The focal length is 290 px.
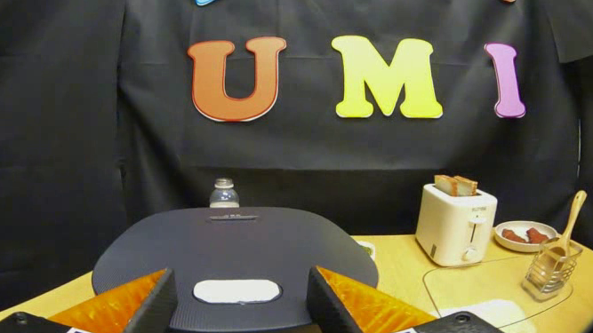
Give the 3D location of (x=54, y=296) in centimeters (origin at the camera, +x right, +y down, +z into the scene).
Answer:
(-38.3, 26.1, 29.2)

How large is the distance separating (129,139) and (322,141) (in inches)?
24.18

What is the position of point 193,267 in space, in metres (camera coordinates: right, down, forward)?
(-0.068, 0.081, 0.176)

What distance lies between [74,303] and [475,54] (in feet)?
3.939

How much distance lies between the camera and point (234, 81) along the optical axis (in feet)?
2.554

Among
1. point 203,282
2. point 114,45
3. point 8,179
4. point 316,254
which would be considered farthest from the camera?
point 114,45

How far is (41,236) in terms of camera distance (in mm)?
518

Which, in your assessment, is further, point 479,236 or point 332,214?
point 332,214

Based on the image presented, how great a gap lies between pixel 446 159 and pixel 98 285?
33.14 inches

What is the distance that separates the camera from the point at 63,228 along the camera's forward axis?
590mm

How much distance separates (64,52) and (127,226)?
0.673 m

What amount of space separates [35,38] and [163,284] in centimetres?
84.0

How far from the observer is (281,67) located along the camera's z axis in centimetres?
77.4

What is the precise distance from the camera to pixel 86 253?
657mm

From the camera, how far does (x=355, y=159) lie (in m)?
0.781

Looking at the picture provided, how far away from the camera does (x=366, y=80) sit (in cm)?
76.7

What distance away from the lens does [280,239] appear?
0.237 metres

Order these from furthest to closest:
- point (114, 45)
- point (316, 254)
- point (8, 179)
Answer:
point (114, 45)
point (8, 179)
point (316, 254)

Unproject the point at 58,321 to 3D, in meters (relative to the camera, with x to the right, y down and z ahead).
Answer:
(-0.086, 0.071, 0.063)

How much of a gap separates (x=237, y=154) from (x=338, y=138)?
0.286 meters

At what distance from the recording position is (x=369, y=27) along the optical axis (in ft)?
2.486

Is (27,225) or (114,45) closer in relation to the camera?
(27,225)

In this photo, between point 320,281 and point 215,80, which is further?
point 215,80
